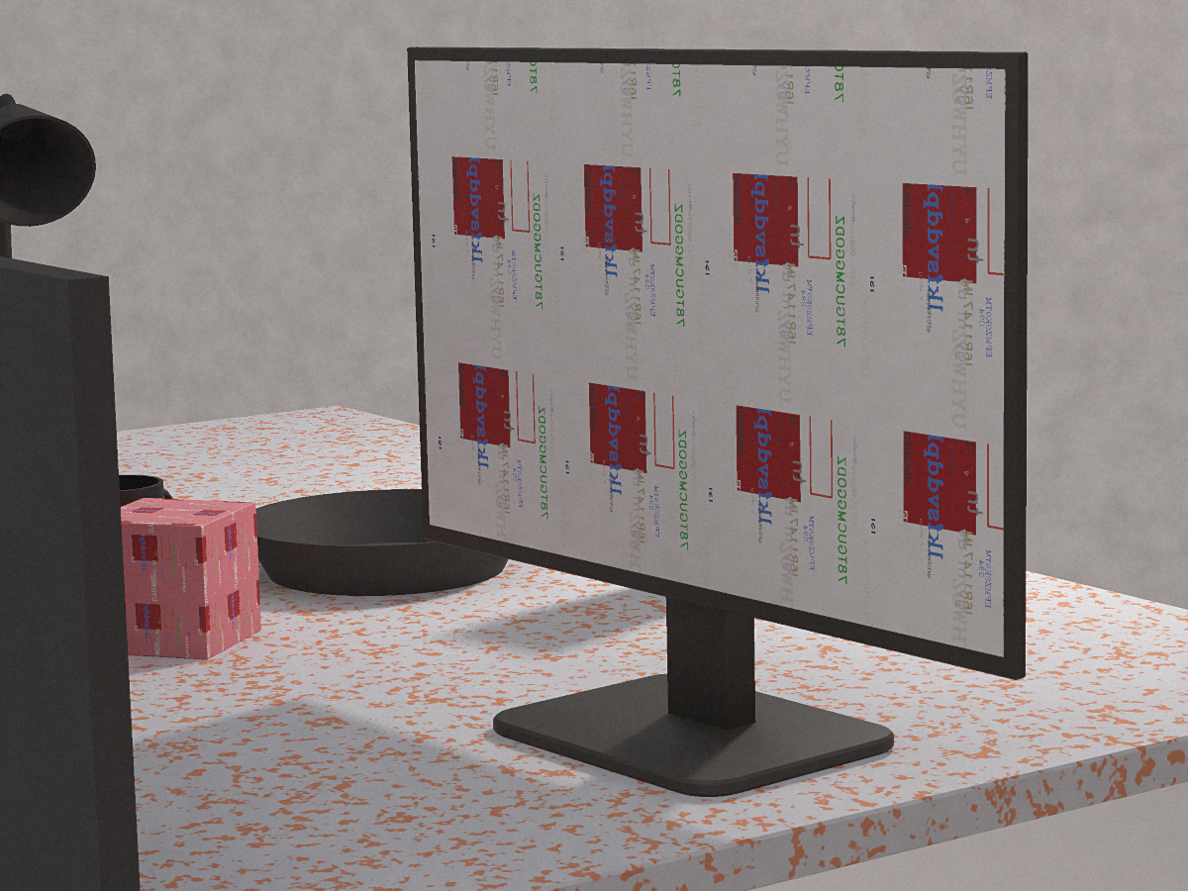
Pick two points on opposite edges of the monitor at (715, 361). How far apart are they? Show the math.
Physical span ~ 43.9 cm
Endpoints: (714, 796), (717, 50)
Span in pixels = sqrt((717 - 714)**2 + (796 - 50)**2) = 746 px
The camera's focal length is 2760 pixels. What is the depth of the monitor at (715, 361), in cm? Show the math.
Depth = focal length * physical span / span in pixels = 2760 * 43.9 / 746 = 162.4 cm
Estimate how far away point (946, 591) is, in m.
1.54
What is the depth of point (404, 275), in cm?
526.0
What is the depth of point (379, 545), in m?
2.13
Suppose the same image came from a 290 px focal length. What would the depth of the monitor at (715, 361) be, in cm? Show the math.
Depth = focal length * physical span / span in pixels = 290 * 43.9 / 746 = 17.1 cm
